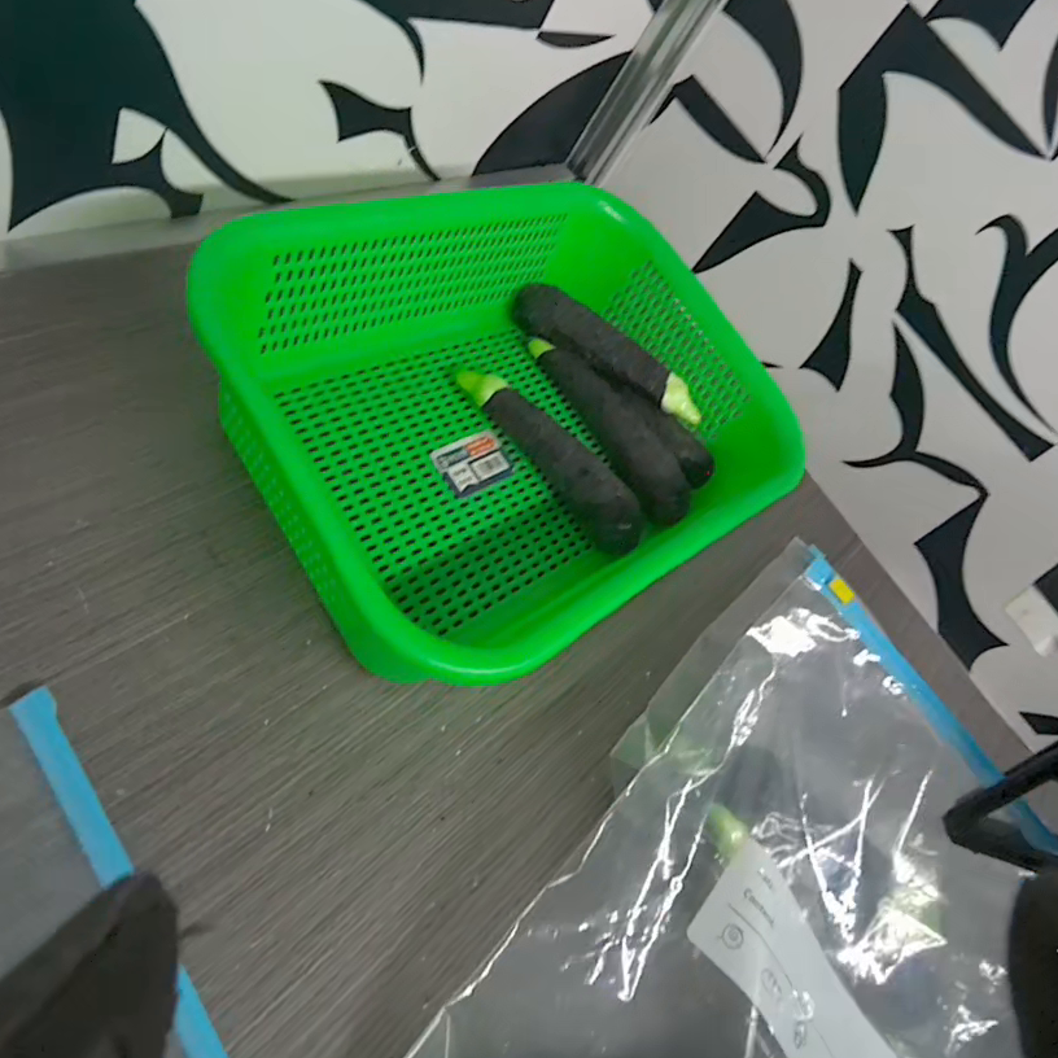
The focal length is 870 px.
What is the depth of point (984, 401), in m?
0.726
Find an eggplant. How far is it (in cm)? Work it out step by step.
Pixel: (549, 311)
Edge pixels: (515, 295), (690, 395)
Apparent size = sqrt((690 - 515)^2 + (395 - 295)^2) = 202 px
Physical size: about 14.4 cm
Depth = focal length * physical size / apparent size = 870 * 14.4 / 202 = 62.0 cm
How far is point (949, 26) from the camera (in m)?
0.664
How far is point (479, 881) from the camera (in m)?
0.426
